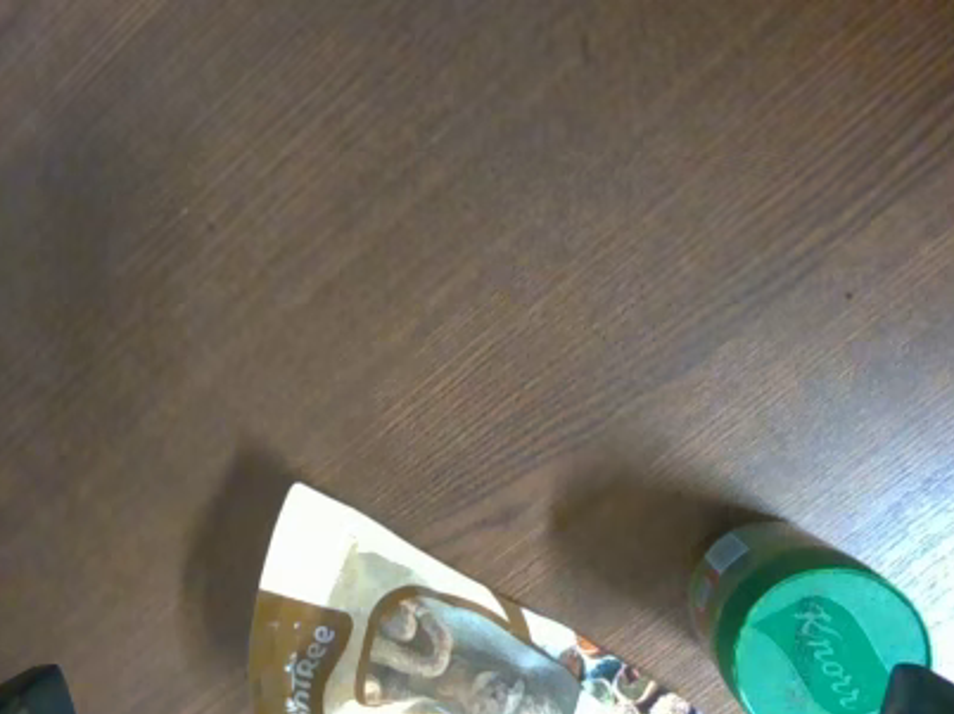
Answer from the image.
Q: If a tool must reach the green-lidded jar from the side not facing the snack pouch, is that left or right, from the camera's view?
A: Right.
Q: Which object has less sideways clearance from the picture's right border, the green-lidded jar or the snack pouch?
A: The green-lidded jar.
